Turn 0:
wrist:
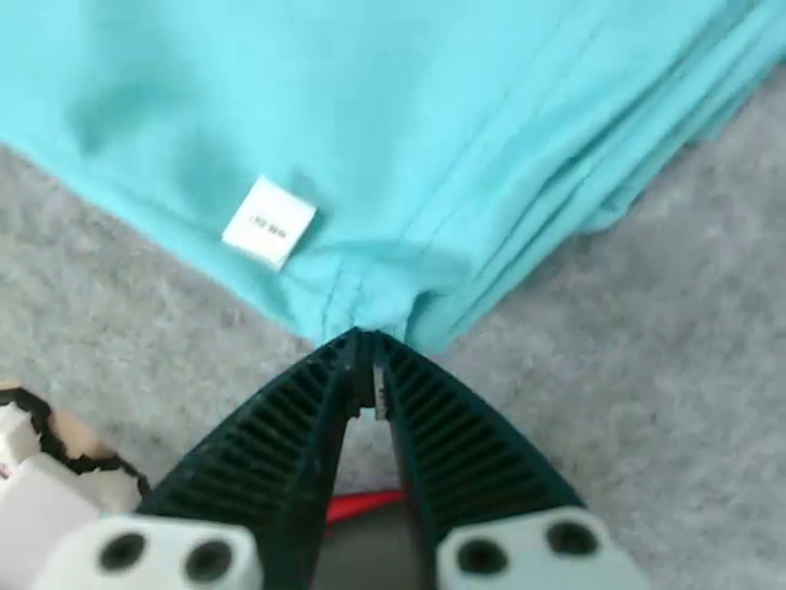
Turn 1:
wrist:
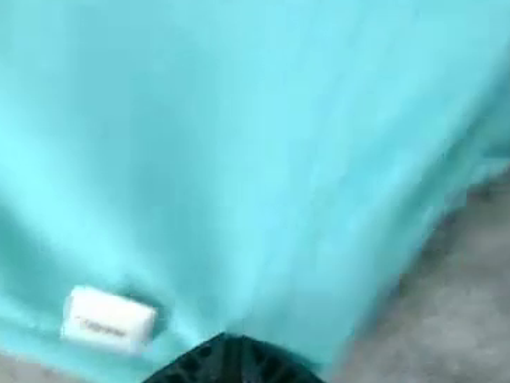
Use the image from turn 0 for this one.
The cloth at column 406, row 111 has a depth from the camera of 0.133 m.
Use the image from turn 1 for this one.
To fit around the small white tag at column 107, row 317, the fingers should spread 0.026 m.
